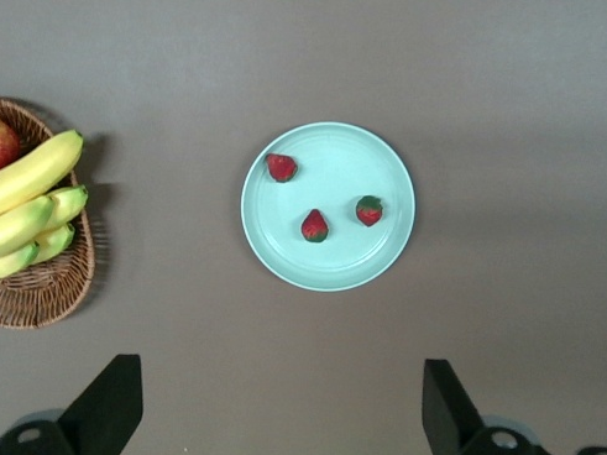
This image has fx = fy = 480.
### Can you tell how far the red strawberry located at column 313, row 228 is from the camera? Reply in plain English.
In this image, the depth of the red strawberry located at column 313, row 228 is roughly 0.55 m.

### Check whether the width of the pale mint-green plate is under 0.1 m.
nope

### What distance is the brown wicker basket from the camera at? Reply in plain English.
As far as I can tell, the brown wicker basket is 0.59 m from the camera.

